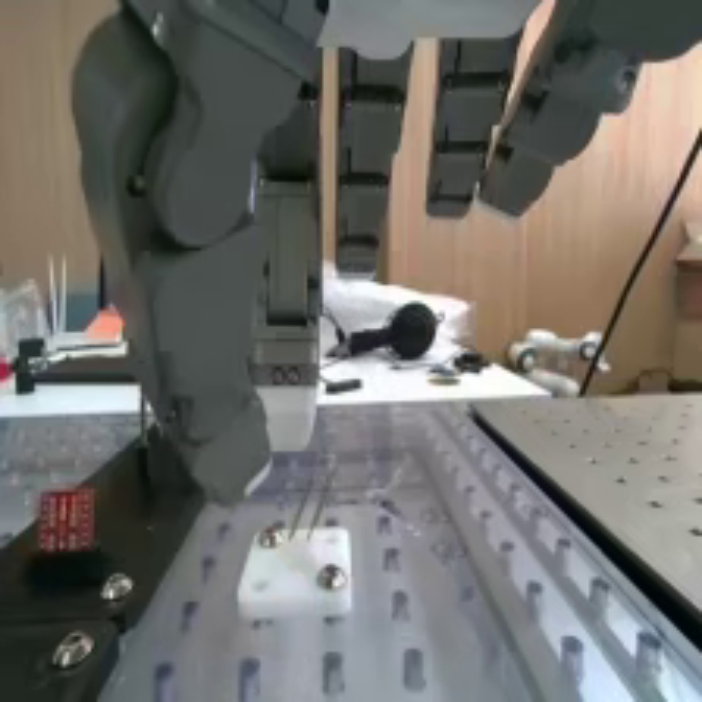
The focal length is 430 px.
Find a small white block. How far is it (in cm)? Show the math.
Location: (277, 584)
Edges: (294, 534), (294, 615)
Size in pixels = 615 - 534 = 81 px
Real size ~ 3.0 cm
Distance = focal length * real size / size in pixels = 430 * 3.0 / 81 = 15.9 cm
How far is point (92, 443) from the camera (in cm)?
30.7
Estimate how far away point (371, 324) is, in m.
1.091
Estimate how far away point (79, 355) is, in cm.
106.0
